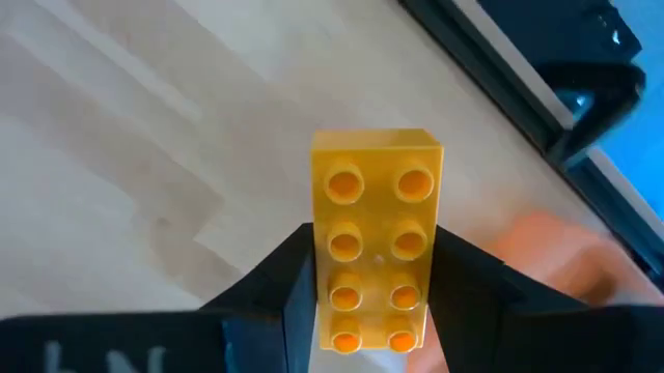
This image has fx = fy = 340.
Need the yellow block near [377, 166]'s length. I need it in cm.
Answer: 6.4
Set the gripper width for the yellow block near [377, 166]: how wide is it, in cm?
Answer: 3.1
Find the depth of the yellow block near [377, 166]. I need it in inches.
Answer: 3.2
